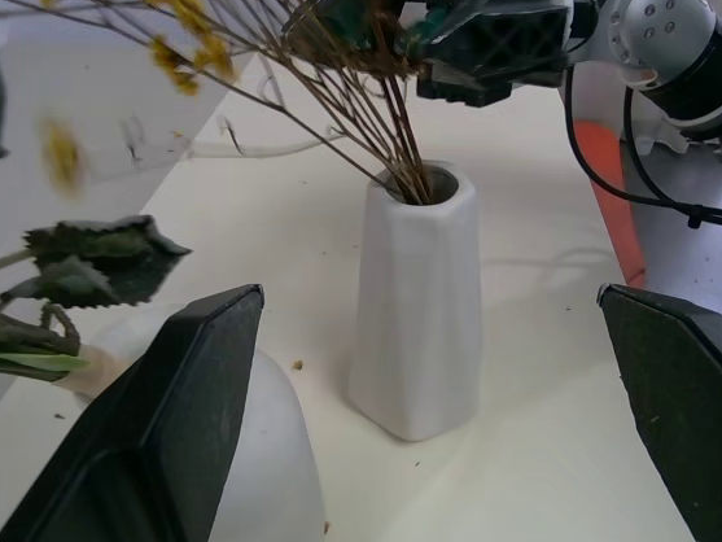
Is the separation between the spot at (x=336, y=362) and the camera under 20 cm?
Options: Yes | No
No
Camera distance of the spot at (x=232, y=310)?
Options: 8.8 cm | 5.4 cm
8.8 cm
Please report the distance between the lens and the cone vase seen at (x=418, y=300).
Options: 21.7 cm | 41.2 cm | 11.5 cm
21.7 cm
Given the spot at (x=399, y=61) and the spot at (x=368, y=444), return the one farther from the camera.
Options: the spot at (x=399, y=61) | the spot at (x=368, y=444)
the spot at (x=368, y=444)
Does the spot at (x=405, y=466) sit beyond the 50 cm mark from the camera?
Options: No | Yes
No
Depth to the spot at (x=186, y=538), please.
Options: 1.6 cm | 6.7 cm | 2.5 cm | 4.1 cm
6.7 cm
